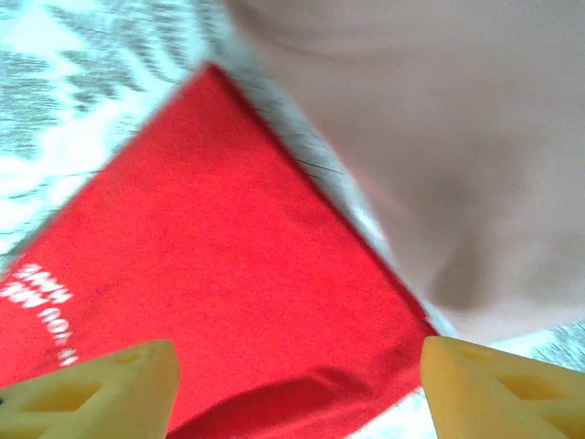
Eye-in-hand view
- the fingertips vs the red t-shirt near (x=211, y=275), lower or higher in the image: lower
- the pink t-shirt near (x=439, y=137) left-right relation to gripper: right
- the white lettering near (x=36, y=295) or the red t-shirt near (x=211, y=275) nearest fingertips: the red t-shirt
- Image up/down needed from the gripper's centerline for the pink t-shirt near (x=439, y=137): up
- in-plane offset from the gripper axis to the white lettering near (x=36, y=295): left 14 cm / down 5 cm
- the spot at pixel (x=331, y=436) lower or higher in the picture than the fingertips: lower
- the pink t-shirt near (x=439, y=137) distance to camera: 9 cm
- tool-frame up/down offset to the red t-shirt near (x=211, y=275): down 3 cm
